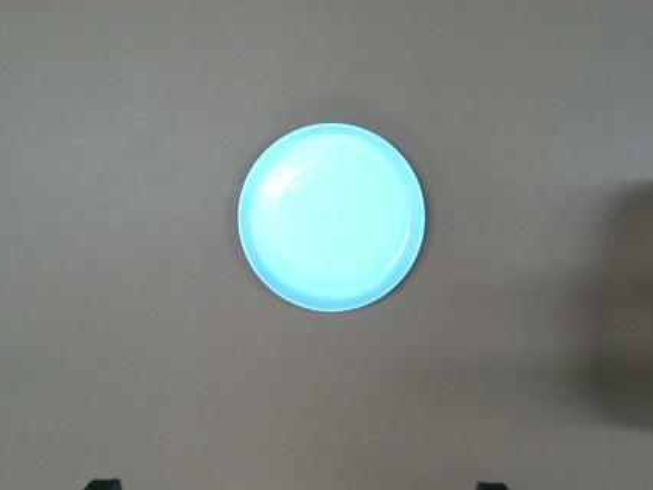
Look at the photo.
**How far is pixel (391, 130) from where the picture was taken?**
Looks like 60.8 cm.

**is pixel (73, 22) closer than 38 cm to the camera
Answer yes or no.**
No

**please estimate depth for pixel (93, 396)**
Roughly 63.9 cm.

